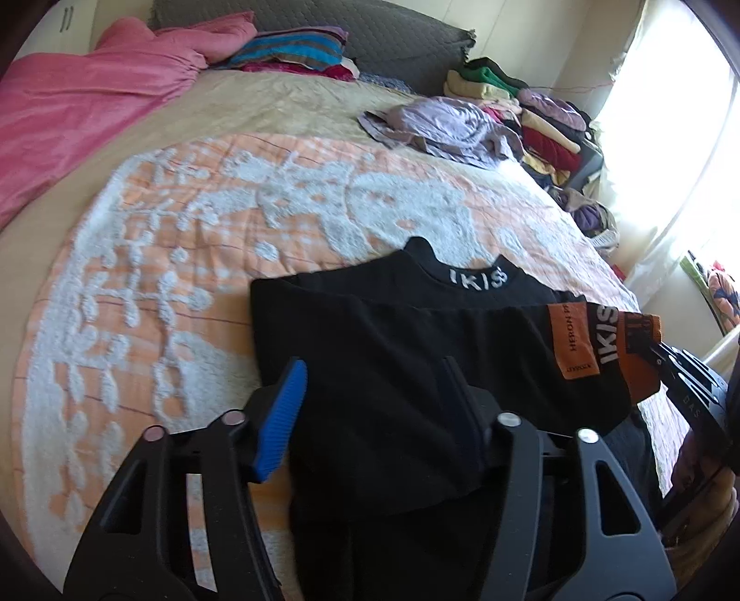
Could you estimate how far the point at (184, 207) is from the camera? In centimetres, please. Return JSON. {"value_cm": 24.5}
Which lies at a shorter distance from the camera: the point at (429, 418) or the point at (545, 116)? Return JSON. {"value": "point at (429, 418)"}
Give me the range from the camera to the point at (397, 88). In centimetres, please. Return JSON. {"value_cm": 134.3}
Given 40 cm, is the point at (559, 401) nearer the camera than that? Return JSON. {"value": true}
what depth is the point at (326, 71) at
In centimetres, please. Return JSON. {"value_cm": 111.7}
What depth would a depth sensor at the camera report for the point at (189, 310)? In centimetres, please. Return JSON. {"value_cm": 17.5}
